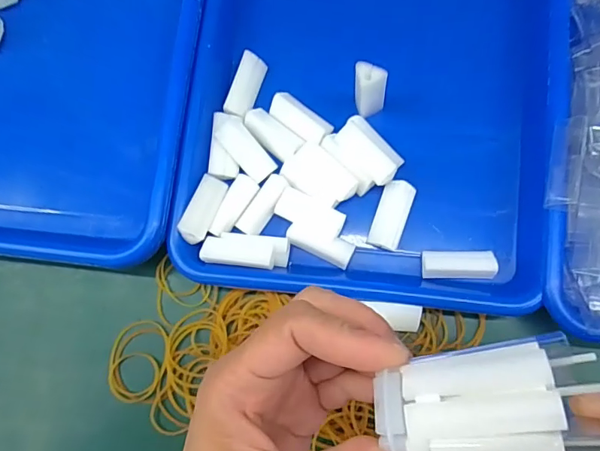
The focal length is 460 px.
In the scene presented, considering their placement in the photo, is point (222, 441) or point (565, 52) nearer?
point (222, 441)

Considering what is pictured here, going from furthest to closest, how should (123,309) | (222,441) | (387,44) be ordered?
(387,44) > (123,309) > (222,441)

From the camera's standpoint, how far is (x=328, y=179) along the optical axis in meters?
0.311

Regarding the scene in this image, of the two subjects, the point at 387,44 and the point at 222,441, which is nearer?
the point at 222,441

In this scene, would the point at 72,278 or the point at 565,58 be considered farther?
the point at 72,278

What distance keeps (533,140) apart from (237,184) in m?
0.203

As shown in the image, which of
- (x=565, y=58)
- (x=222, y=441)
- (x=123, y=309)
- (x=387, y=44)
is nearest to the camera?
(x=222, y=441)

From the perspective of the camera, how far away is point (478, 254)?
0.291m

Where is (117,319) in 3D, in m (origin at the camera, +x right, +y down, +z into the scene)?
(-0.129, 0.068, 0.332)

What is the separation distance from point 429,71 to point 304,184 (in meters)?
0.140

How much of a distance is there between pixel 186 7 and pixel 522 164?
25.5 cm

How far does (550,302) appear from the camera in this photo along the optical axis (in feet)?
0.861

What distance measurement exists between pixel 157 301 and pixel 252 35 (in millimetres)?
206

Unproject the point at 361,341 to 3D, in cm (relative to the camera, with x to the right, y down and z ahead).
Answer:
(2.1, 3.9, 15.3)

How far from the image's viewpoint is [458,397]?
5.52 inches

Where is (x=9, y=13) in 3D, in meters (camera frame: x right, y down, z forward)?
(-0.226, -0.164, 0.377)

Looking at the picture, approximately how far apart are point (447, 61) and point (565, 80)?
92 millimetres

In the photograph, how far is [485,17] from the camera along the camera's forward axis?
344 mm

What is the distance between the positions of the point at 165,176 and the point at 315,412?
0.183 metres

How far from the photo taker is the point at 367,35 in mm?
370

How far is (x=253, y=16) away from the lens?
0.352m

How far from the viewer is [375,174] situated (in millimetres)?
298

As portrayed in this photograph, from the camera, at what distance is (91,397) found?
0.341m
